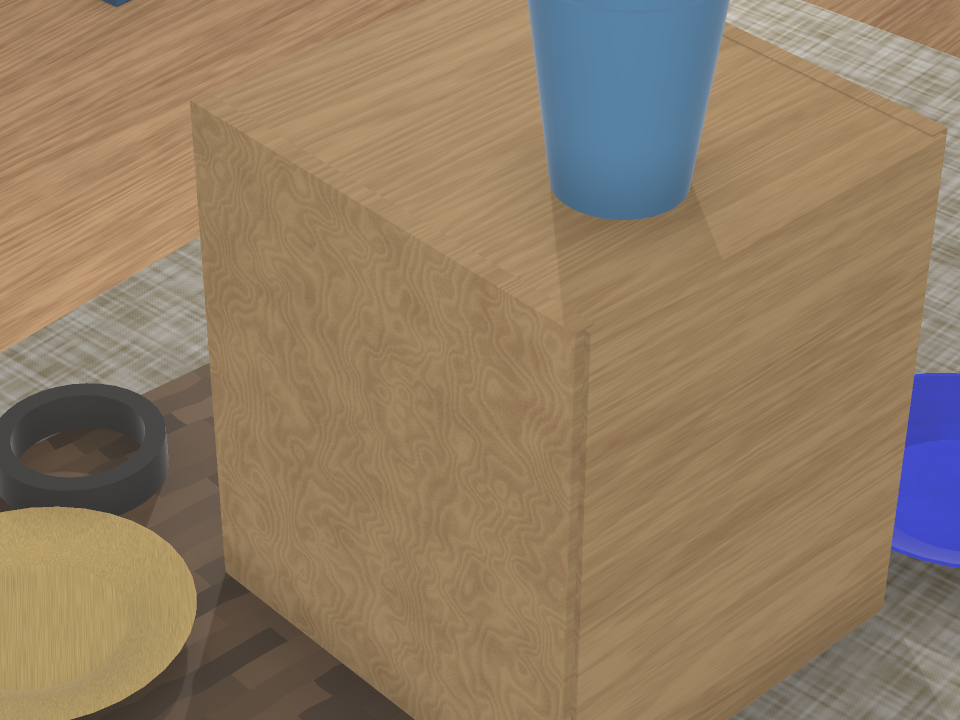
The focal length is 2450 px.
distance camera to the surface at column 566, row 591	109.2 cm
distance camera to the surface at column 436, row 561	116.5 cm
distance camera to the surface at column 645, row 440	107.5 cm
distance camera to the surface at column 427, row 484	114.3 cm
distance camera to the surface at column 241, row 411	124.8 cm
